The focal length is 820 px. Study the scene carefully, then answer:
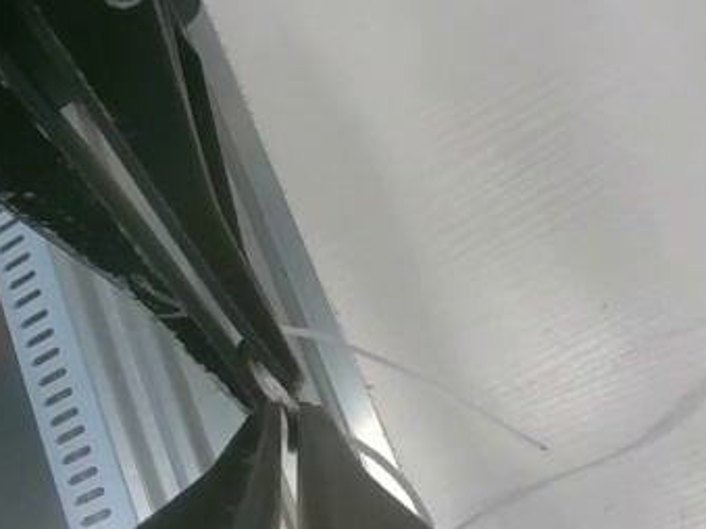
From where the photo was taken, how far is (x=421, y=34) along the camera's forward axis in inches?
15.01

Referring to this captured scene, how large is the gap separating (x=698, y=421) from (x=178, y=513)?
267mm

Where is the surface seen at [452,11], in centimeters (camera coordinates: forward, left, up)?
(37.9, -4.4, 11.2)

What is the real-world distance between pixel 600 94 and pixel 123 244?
0.884 ft

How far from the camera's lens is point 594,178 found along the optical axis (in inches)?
13.53

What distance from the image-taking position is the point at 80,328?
0.403 meters

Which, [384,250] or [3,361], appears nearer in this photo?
[384,250]

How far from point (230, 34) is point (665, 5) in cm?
19.8

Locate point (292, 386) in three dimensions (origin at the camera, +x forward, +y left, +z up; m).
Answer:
(0.153, 0.012, -0.023)

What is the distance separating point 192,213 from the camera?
131 millimetres

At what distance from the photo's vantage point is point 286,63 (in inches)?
15.72

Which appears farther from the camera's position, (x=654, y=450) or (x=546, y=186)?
(x=546, y=186)

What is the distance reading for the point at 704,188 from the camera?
33.0 cm

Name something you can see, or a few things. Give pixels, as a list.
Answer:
- pale strand [675,413]

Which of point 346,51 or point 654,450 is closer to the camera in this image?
point 654,450

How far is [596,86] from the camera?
35.2cm

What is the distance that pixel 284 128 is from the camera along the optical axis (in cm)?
39.2

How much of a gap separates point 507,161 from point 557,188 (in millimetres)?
24
